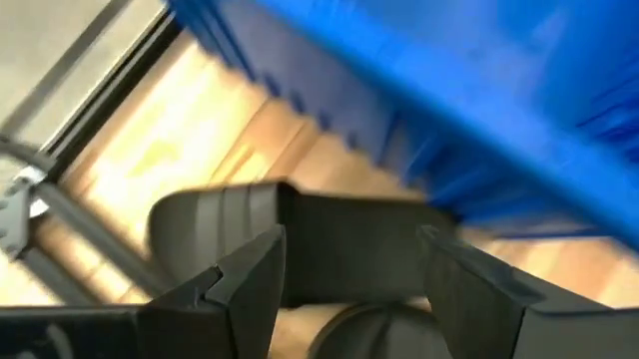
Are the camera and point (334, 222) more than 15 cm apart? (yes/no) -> Yes.
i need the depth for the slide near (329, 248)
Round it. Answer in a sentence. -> The slide near (329, 248) sits about 28 cm away.
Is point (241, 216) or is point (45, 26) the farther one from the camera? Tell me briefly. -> point (45, 26)
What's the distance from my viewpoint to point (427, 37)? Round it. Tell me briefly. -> 31 cm from the camera.
